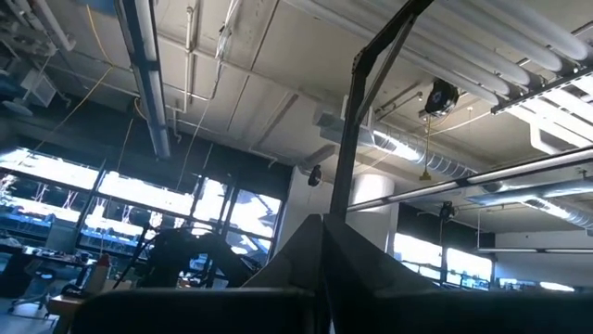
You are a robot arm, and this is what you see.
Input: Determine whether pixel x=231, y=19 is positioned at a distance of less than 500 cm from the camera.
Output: Yes
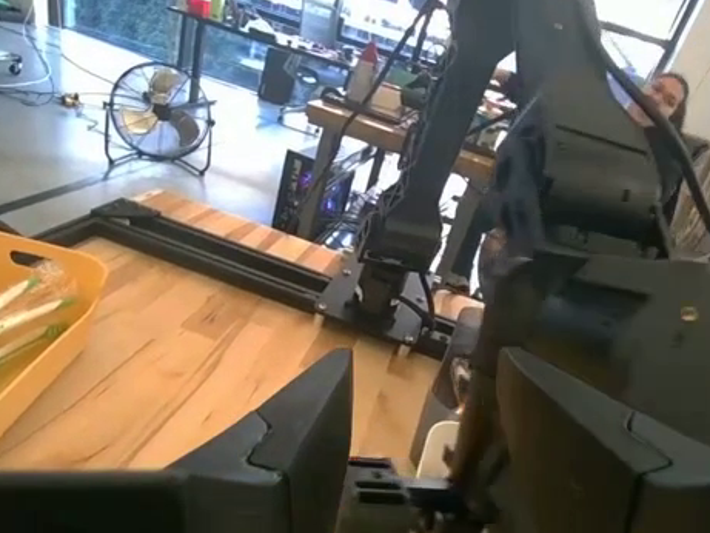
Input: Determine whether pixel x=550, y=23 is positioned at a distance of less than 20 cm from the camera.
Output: No
